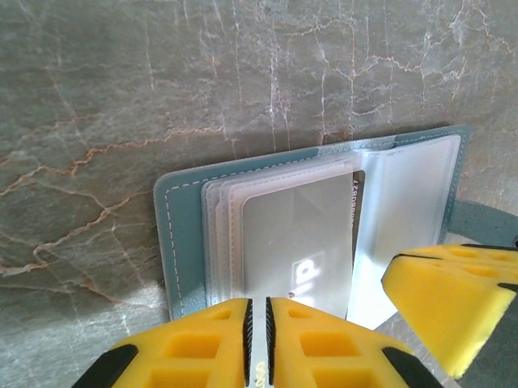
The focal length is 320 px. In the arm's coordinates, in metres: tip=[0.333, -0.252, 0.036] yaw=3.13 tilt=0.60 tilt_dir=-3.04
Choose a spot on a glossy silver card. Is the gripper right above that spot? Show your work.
Glossy silver card: at (295, 242)
Where the gripper would land: (236, 288)
Gap right in the image ≈ 0.024 m
Gap up in the image ≈ 0.010 m
Image right, in the arm's axes = (cos(yaw), sin(yaw)) = (cos(3.13), sin(3.13)) = (-1.000, 0.012)
Image up, in the arm's axes = (-sin(yaw), cos(yaw)) = (-0.012, -1.000)
Move = gap right × image right + gap up × image up = 0.024 × (-1.000, 0.012) + 0.010 × (-0.012, -1.000) = (-0.024, -0.010) m
Target = tip + move = (0.333, -0.252) + (-0.024, -0.010) = (0.309, -0.262) m
Distance to move = √((-0.024)² + (-0.010)²) = 0.026 m
Lined up (within 0.02 m)? 0.026 ≥ 0.02, so no
